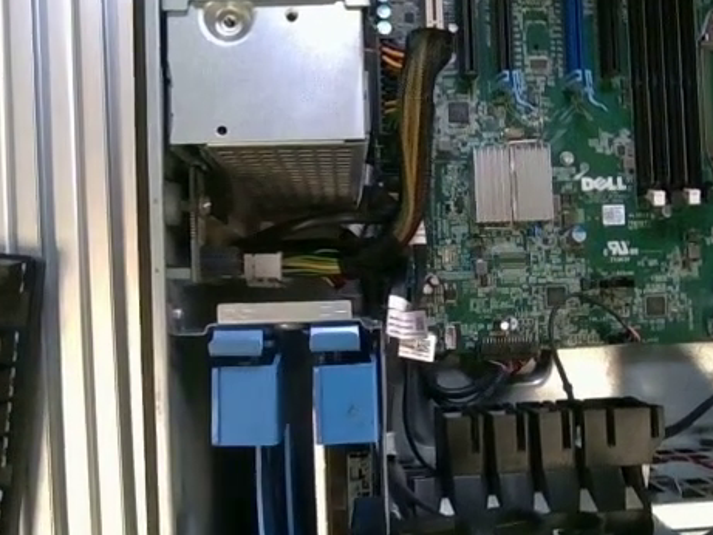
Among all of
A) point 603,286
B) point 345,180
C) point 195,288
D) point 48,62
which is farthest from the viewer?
point 48,62

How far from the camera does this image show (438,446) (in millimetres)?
279

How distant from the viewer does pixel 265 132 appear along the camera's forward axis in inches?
7.60

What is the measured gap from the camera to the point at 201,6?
19.4cm

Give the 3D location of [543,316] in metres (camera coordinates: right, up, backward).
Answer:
(0.105, -0.027, -0.336)

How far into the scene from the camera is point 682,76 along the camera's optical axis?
1.123 feet

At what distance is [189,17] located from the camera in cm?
19.4

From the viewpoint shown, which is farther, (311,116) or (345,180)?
(345,180)

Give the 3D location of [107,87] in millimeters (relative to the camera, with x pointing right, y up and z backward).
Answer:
(-146, 106, -362)

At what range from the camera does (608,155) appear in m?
0.34

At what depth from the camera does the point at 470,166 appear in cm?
33.4

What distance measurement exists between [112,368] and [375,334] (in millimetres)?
216

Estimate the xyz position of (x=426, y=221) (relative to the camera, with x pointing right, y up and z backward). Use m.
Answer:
(0.039, 0.025, -0.338)

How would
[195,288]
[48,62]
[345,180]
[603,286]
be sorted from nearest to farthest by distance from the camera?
[195,288], [345,180], [603,286], [48,62]

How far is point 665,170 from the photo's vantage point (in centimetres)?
33.7

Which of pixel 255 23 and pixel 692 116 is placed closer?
pixel 255 23

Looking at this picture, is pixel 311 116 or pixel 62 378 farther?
pixel 62 378

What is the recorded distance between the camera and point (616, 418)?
10.29 inches

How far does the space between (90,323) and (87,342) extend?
0.01 metres

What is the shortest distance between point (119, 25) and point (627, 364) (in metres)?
0.36

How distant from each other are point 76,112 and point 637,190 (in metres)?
0.33

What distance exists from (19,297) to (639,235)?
344 millimetres

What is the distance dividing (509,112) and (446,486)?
0.20 meters
